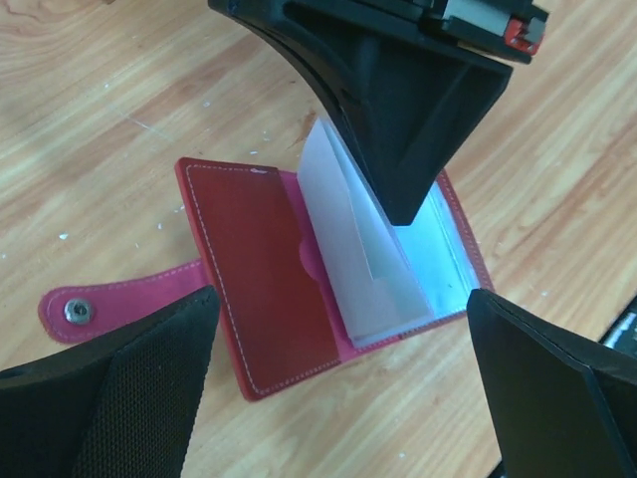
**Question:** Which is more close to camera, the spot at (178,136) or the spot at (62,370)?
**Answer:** spot at (62,370)

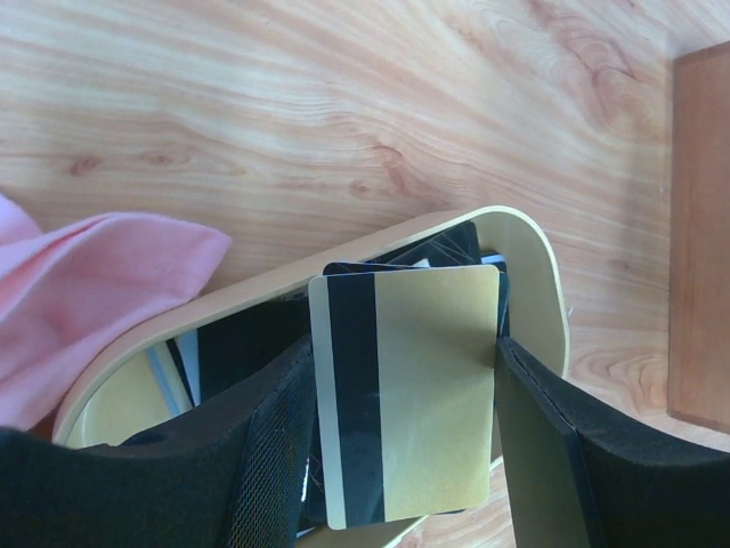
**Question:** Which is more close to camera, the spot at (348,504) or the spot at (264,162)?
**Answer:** spot at (348,504)

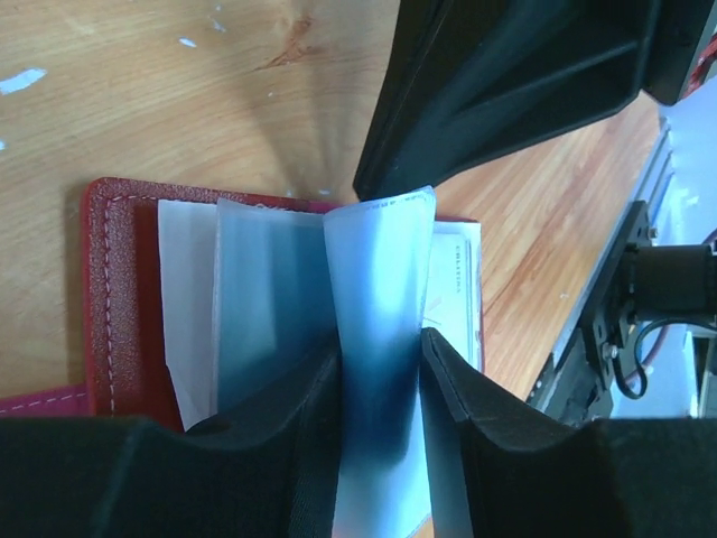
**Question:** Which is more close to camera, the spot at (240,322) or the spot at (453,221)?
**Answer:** spot at (240,322)

